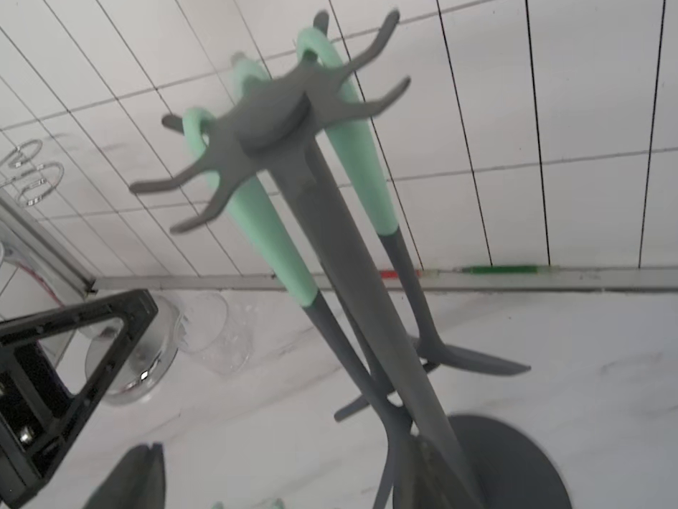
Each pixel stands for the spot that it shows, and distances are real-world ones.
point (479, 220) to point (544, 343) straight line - 12.5 centimeters
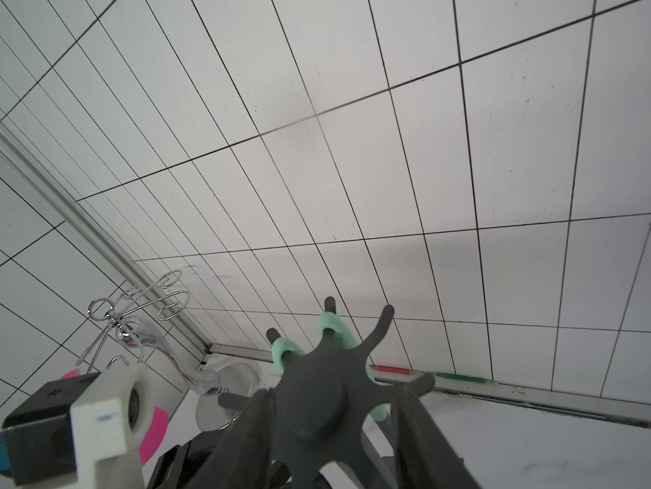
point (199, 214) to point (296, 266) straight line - 18.1 centimeters
